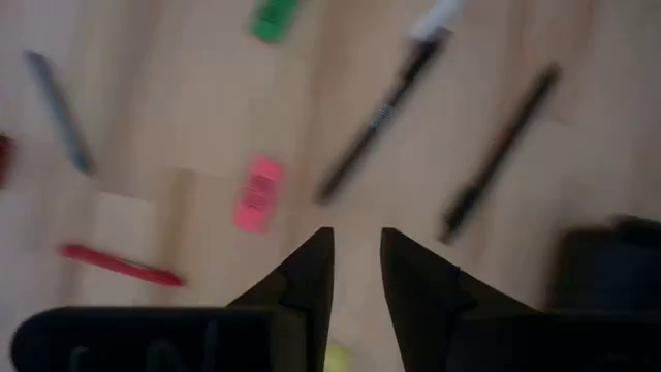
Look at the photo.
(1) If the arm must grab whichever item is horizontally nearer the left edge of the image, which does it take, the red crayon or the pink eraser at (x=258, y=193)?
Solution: the red crayon
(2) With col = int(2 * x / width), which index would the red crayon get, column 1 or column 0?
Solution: column 0
